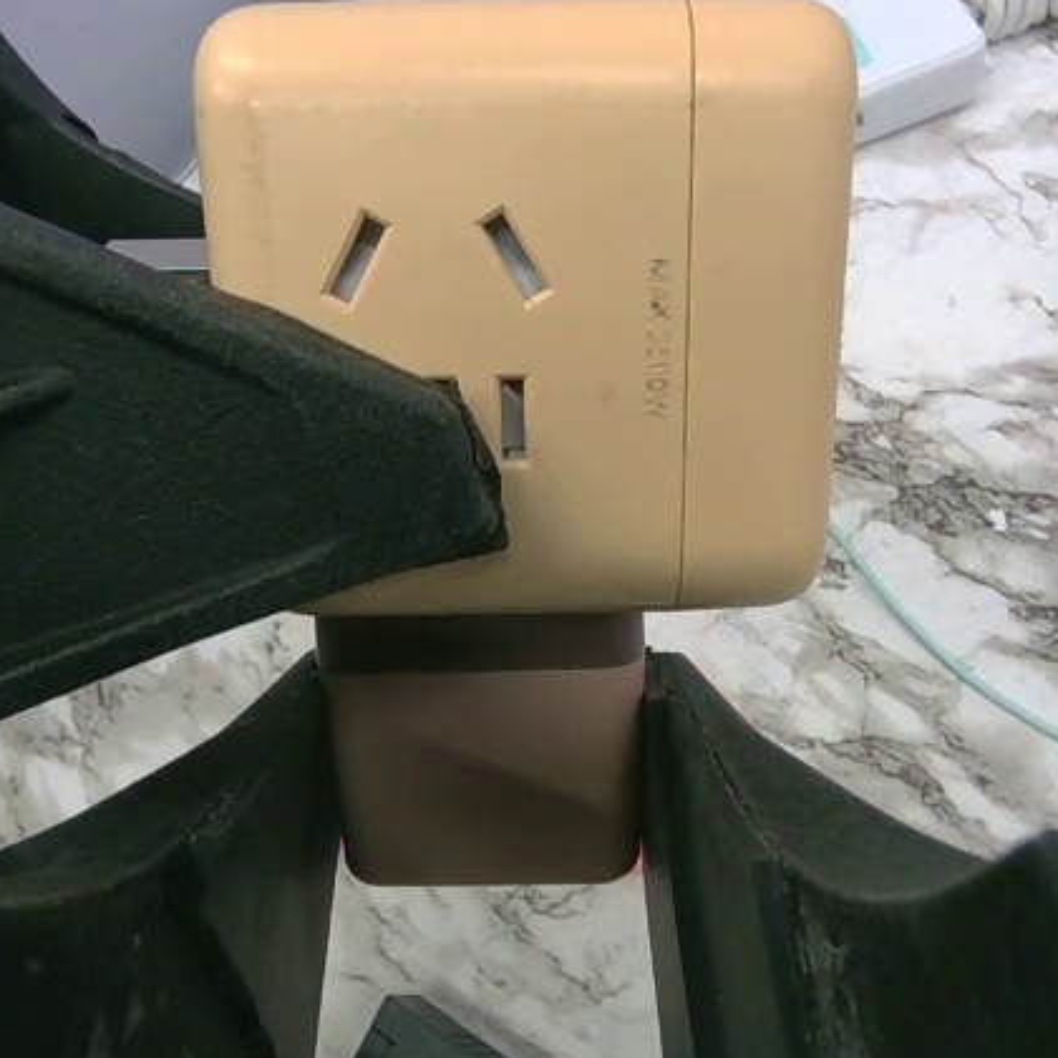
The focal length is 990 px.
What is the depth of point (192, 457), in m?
0.08
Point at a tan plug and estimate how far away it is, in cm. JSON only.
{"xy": [573, 207], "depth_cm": 8.7}
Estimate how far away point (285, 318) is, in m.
0.09
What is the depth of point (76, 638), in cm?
8.4
